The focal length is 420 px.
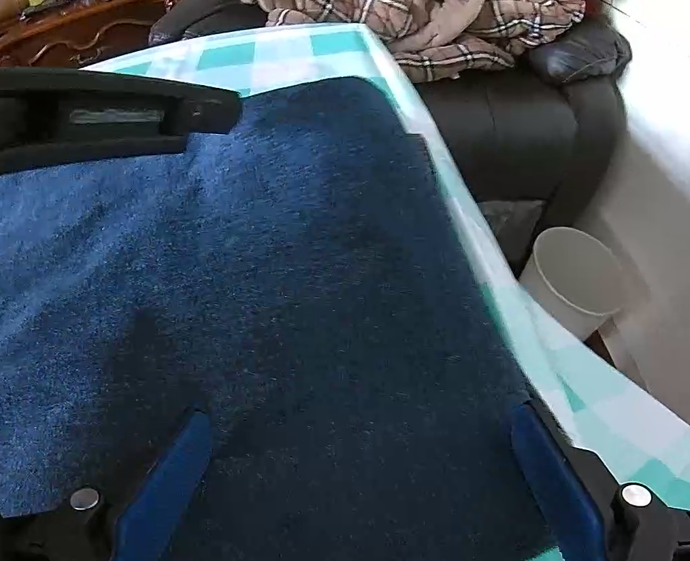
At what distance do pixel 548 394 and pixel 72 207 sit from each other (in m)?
0.24

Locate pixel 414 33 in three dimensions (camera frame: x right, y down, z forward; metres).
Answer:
(0.108, -0.404, 0.590)

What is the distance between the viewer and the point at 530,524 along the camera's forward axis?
0.09 metres

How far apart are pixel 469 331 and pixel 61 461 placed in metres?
0.14

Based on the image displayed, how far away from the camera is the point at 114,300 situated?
0.14 meters

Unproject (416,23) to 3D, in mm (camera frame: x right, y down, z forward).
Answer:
(111, -418, 580)

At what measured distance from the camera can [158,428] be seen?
115 mm

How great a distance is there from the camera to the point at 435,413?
0.369ft

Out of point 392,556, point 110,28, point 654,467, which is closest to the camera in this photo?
point 392,556

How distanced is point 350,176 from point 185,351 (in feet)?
0.29

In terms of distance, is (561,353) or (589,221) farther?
(589,221)

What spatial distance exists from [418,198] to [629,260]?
0.84 metres

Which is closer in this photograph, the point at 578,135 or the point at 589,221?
the point at 578,135

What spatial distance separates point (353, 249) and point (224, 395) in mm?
65

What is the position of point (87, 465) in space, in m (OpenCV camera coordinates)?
(-0.083, 0.057, 0.105)

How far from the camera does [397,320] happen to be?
0.13 m

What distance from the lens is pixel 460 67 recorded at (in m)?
0.60

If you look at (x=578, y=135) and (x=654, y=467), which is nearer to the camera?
(x=654, y=467)

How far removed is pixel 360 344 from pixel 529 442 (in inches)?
2.28

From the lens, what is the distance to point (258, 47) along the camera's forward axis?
366 mm

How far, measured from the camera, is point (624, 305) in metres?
0.79

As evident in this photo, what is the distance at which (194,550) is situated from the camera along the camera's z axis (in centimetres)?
9.1

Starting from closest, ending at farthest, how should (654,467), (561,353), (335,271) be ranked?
(335,271) < (654,467) < (561,353)
